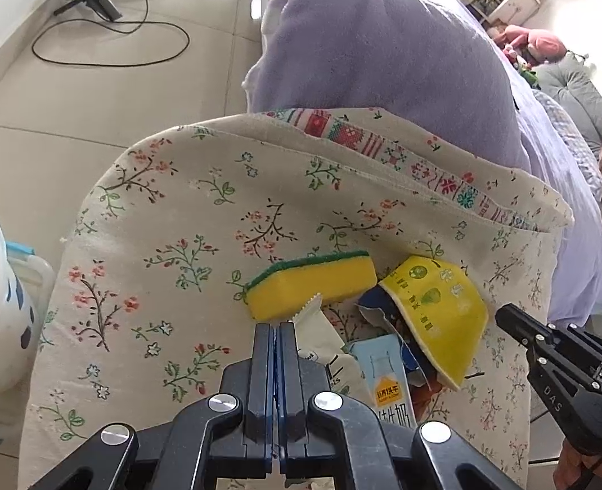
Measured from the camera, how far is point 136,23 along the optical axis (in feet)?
2.647

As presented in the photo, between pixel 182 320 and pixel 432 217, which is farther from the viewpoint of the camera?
pixel 432 217

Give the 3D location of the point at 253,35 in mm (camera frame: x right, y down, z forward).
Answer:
(-155, -736, 1049)

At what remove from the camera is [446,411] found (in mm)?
329

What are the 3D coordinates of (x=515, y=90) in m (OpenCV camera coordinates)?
(0.495, -0.347, 0.618)

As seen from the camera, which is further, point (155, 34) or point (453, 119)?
point (155, 34)

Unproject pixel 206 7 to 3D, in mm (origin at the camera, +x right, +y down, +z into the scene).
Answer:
(-331, -875, 1015)

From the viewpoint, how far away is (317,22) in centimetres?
22.2

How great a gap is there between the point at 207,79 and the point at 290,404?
0.935m

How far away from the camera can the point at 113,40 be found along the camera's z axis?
2.412ft

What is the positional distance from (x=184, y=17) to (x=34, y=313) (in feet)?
3.445

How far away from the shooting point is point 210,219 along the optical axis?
0.923ft

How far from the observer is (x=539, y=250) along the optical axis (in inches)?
15.84

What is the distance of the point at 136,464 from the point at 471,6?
3496mm

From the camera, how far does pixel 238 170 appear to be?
287mm

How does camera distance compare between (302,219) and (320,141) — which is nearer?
(320,141)

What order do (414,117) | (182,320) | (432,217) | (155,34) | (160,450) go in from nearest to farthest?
(160,450), (182,320), (414,117), (432,217), (155,34)

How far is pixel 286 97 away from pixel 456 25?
0.168 m

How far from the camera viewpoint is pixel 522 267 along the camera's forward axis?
380 millimetres

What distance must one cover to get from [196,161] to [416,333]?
24.1 cm

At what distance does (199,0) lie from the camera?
1015 mm

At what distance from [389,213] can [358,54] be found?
0.136 metres

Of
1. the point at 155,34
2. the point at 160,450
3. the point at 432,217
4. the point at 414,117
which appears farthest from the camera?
the point at 155,34
